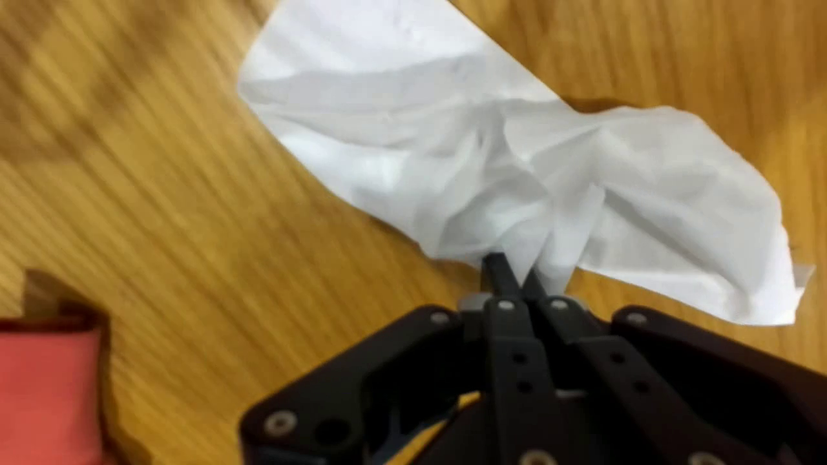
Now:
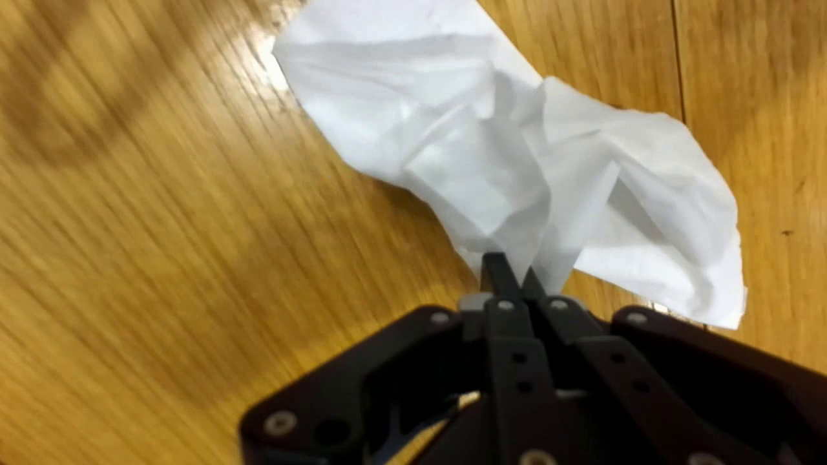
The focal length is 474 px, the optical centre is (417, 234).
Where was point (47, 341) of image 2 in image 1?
[187, 310]
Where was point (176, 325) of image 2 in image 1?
[320, 286]
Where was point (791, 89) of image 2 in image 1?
out of view
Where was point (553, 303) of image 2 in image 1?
on the gripper
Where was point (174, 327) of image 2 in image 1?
[317, 288]
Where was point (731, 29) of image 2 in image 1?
out of view
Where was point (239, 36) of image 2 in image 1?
out of view
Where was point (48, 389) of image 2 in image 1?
[186, 361]
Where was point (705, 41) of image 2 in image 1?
out of view
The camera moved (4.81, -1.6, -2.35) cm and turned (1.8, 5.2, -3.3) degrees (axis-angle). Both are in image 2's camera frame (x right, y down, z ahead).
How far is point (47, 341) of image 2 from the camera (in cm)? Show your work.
Same point in image 1: (187, 310)
Lens distortion: small
Without the rotation = (187, 310) rotated by (-1.8, -5.2, 3.3) degrees = (125, 314)
Parallax in x = 125 - 47 = 78 px
Pixels from centre = 125 - 417 = -292 px
Depth = (focal length * move right - pixels from centre * move ahead) / parallax = (474 * 4.81 - (-292) * (-2.35)) / 78 = (2279.94 - 686.2) / 78 = 1593.74 / 78 = 20.4 cm
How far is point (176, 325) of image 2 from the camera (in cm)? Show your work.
Same point in image 1: (320, 286)
Lens distortion: small
Without the rotation = (320, 286) rotated by (-1.8, -5.2, 3.3) degrees = (270, 295)
Parallax in x = 270 - 176 = 94 px
Pixels from centre = 270 - 417 = -147 px
Depth = (focal length * move right - pixels from centre * move ahead) / parallax = (474 * 4.81 - (-147) * (-2.35)) / 94 = (2279.94 - 345.45) / 94 = 1934.49 / 94 = 20.6 cm
